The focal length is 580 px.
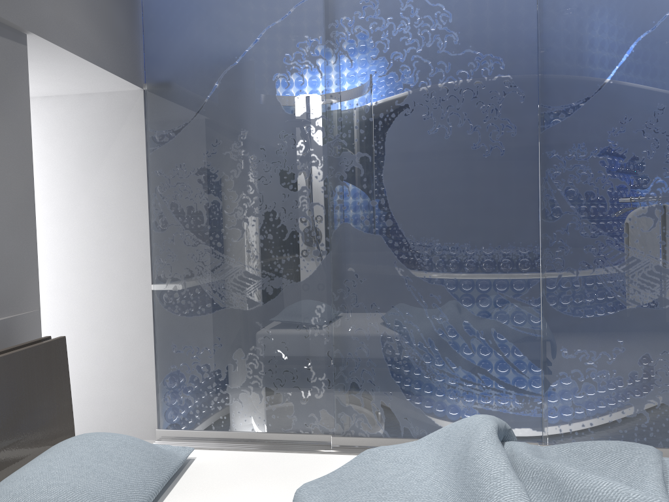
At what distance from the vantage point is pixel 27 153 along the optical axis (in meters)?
2.30

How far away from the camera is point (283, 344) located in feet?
10.4

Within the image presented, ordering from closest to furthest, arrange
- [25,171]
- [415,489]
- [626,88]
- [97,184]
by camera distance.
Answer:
[415,489] < [25,171] < [626,88] < [97,184]

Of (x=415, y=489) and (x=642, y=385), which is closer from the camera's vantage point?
(x=415, y=489)

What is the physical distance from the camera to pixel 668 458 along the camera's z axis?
181cm

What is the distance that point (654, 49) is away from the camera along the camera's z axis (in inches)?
109

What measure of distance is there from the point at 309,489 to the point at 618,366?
76.8 inches

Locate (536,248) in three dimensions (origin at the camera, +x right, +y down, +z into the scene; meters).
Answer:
(1.02, -0.01, 2.91)

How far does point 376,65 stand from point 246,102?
73cm

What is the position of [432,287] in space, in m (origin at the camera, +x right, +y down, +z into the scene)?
(0.51, 0.19, 3.00)

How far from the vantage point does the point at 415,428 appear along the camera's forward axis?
120 inches

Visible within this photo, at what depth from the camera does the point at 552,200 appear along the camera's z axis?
9.40 ft

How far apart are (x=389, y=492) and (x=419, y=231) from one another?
1.60m

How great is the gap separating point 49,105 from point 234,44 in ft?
3.82

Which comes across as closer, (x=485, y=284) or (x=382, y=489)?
(x=382, y=489)

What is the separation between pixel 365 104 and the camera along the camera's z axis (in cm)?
301

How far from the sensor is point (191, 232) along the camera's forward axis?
3222 millimetres

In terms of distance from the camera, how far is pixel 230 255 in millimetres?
3193

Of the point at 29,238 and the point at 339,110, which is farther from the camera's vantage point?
the point at 339,110

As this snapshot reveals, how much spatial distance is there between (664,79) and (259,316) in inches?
92.4

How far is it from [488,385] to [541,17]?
185 cm

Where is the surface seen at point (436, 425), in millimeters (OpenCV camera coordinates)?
(535, 912, 3034)

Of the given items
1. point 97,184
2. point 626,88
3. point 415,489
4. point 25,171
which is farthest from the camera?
point 97,184
